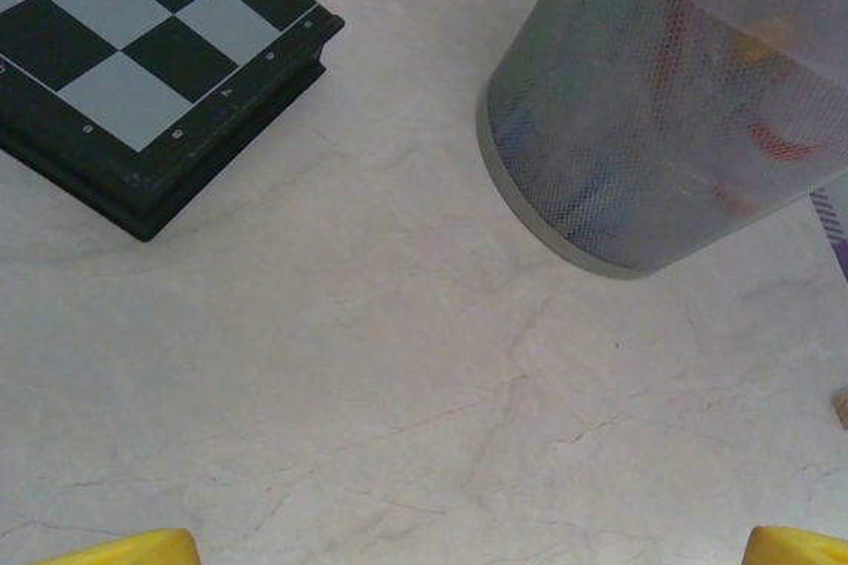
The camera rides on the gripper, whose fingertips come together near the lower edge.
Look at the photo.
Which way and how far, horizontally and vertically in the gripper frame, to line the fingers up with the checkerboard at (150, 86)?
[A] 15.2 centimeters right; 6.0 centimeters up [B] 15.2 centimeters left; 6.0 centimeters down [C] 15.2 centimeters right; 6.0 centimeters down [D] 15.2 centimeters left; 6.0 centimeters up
[D] 15.2 centimeters left; 6.0 centimeters up
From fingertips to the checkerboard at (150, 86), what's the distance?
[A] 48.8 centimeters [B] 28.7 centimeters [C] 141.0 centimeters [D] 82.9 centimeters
[B] 28.7 centimeters
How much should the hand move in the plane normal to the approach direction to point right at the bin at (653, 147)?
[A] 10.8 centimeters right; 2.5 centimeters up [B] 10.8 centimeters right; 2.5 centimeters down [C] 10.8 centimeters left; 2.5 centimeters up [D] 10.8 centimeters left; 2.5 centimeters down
[A] 10.8 centimeters right; 2.5 centimeters up
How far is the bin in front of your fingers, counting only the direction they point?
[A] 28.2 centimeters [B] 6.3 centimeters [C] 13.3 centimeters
[A] 28.2 centimeters
